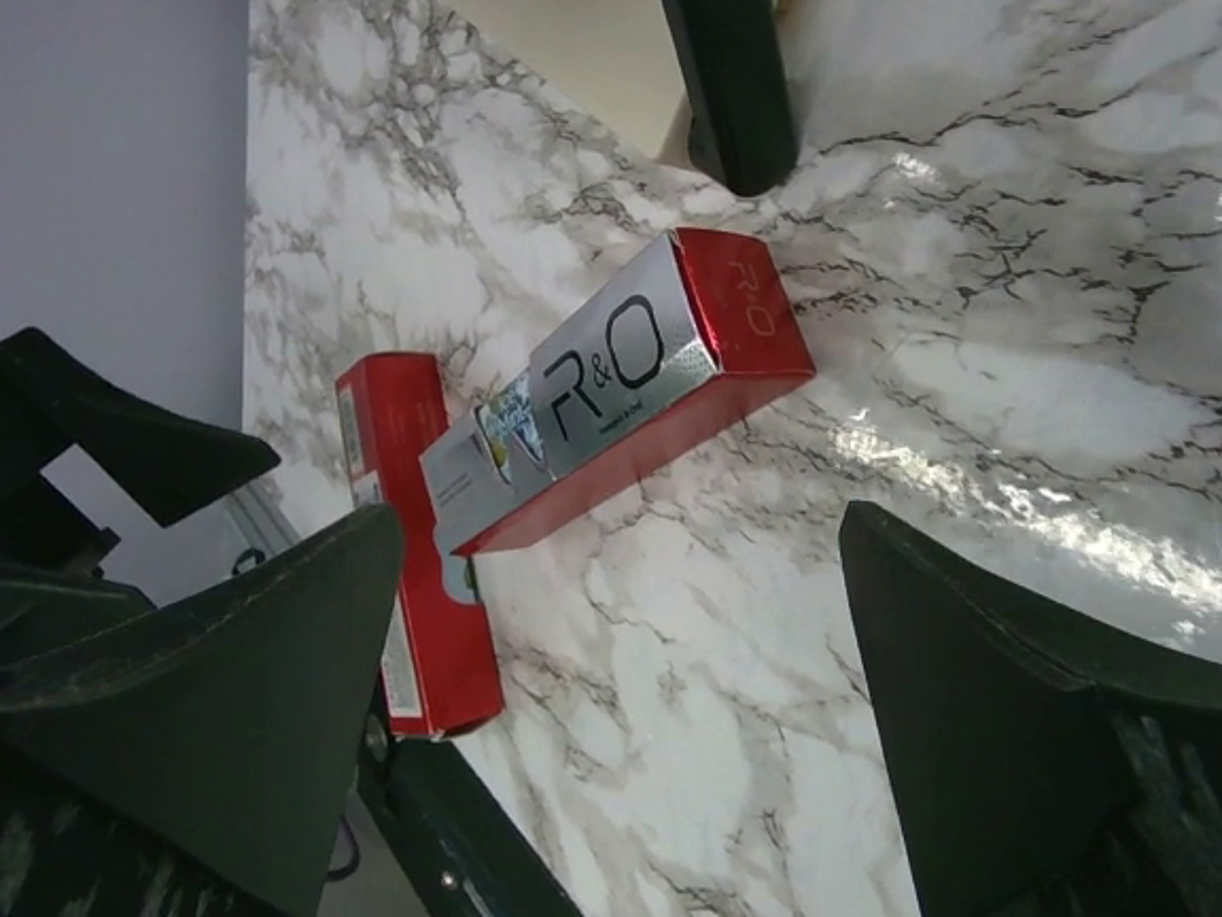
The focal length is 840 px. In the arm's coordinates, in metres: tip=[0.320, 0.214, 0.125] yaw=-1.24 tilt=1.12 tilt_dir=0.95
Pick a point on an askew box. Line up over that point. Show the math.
Askew box: pixel (690, 342)
Where the gripper would land: (948, 471)
Gap right in the picture ≈ -0.052 m
Gap up in the picture ≈ 0.035 m
Picture right, in the arm's axes = (cos(yaw), sin(yaw)) = (cos(-1.24), sin(-1.24)) = (0.325, -0.946)
Picture up, in the arm's axes = (-sin(yaw), cos(yaw)) = (0.946, 0.325)
Move = gap right * picture right + gap up * picture up = -0.052 * (0.325, -0.946) + 0.035 * (0.946, 0.325) = (0.016, 0.061) m
New position = tip + move = (0.320, 0.214) + (0.016, 0.061) = (0.336, 0.275) m
Length of the move = sqrt(0.016^2 + 0.061^2) = 0.063 m
Lined up already (within 0.02 m)? 0.063 >= 0.02, so no
